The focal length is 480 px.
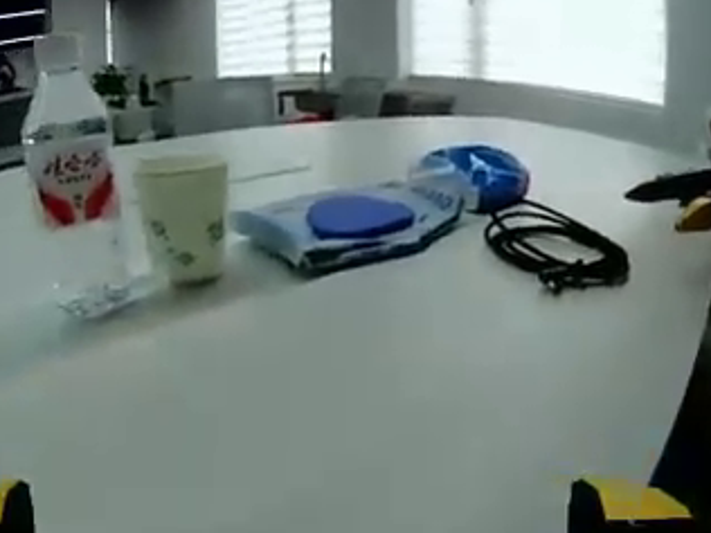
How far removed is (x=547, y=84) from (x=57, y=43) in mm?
2590

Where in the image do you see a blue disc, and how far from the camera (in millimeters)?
(356, 221), 409 millimeters

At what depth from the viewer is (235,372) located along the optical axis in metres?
0.228

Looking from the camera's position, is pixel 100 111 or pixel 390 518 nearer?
pixel 390 518

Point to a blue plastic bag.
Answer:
(475,176)

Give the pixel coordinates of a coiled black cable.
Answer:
(561, 246)

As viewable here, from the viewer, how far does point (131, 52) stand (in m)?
5.597

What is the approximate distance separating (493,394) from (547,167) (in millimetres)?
722

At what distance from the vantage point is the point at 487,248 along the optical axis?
40.6cm

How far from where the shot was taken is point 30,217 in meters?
0.485

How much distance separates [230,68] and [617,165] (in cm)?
415.9

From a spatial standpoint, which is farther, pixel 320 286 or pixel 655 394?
pixel 320 286

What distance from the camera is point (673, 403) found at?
20.2cm

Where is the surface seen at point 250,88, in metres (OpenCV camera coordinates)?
(-0.453, -0.790, 1.972)

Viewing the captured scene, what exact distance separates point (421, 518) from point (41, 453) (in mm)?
156

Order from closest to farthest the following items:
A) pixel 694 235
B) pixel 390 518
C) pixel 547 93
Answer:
pixel 390 518 → pixel 694 235 → pixel 547 93

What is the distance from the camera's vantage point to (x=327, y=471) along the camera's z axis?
0.170 m

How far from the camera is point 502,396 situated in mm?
215

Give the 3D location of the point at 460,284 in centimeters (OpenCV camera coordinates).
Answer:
(7.4, 1.3, 33.3)

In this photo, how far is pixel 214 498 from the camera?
15.3 cm
